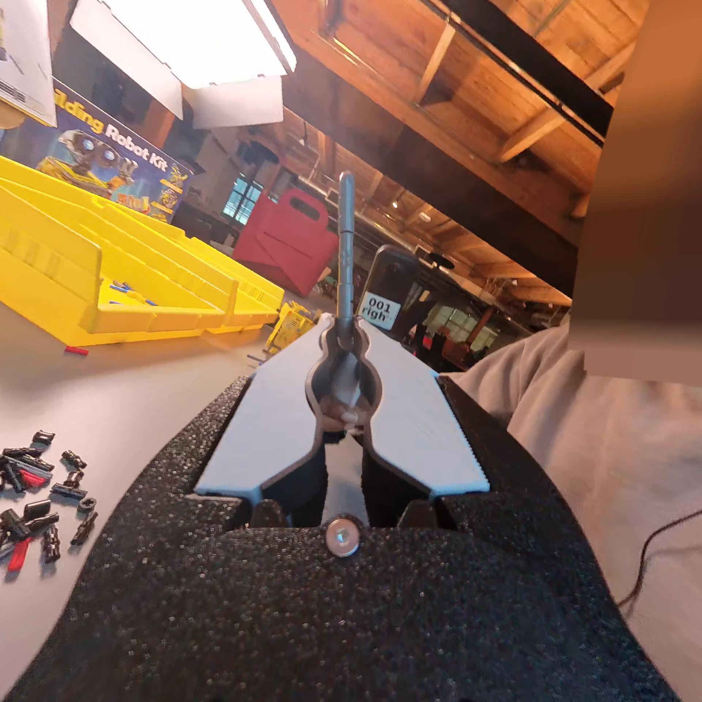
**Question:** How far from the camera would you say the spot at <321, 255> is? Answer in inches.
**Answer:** 42.9

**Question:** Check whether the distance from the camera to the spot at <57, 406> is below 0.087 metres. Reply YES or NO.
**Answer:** NO

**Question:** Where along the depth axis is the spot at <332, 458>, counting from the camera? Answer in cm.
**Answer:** 34.0

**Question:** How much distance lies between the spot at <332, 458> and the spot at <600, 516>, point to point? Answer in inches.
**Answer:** 9.5

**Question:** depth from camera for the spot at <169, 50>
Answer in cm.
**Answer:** 52.5

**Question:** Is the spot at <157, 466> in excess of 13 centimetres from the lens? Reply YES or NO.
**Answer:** NO

